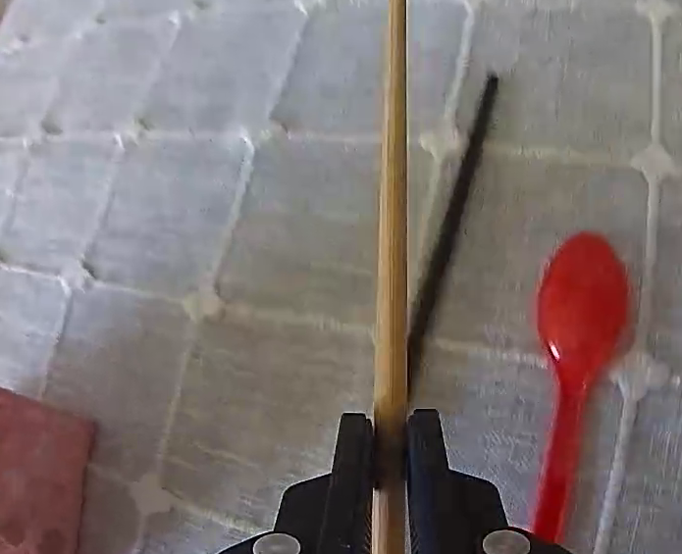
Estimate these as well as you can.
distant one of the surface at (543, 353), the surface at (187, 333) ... The surface at (187, 333)
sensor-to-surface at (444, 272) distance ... 18.6 centimeters
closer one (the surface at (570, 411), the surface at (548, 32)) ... The surface at (570, 411)
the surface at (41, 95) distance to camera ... 29.6 centimeters
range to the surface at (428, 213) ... 19.5 centimeters
